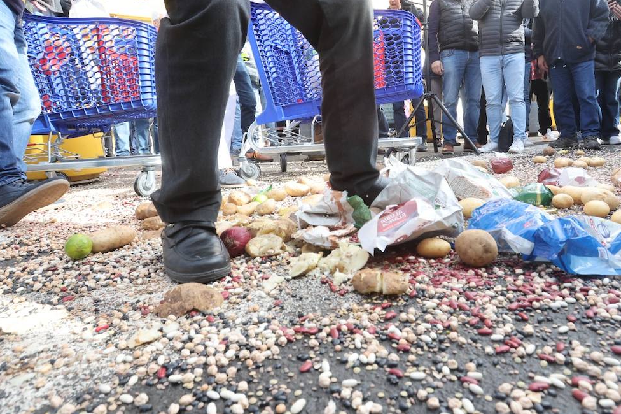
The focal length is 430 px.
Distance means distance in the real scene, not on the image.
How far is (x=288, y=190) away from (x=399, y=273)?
1.49 metres

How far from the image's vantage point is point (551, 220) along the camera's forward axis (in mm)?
1059

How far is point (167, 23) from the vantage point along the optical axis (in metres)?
1.12

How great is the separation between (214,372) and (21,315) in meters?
0.59

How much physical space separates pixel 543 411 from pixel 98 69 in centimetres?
323

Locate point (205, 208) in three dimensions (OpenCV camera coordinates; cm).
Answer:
(-29, 0, 124)

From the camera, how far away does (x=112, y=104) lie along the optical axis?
3.06m

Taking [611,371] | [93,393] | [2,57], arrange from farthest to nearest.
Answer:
[2,57], [93,393], [611,371]

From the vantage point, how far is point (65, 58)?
117 inches

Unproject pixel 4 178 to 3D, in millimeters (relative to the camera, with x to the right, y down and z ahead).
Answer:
(-1348, -134, 2052)

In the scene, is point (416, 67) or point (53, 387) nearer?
point (53, 387)

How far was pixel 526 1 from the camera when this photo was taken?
13.7ft

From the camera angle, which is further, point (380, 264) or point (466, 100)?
point (466, 100)

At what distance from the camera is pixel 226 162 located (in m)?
3.14

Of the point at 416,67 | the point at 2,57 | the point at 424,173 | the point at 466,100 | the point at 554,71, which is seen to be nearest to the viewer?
the point at 424,173

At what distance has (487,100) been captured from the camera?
441 cm

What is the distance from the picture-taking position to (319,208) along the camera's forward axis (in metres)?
1.46

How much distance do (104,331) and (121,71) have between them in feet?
8.20

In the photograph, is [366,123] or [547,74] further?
[547,74]

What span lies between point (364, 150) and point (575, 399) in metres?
0.95

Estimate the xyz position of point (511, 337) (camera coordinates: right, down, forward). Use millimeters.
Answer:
(362, 234, 760)

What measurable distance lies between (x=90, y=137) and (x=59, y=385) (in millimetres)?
5127

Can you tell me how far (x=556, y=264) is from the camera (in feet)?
3.35
